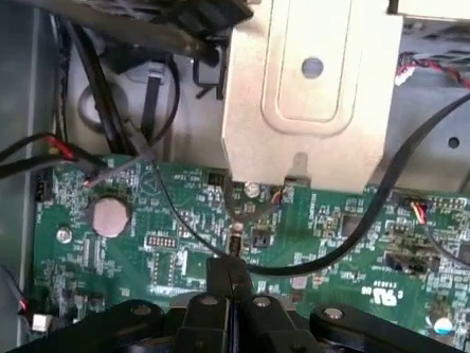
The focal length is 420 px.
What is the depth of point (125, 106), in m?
0.229
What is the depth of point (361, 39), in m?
0.121
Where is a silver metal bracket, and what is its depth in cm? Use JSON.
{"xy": [313, 60], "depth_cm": 12.3}
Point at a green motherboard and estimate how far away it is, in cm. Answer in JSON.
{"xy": [393, 278], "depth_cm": 21.0}
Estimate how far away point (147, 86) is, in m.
0.227
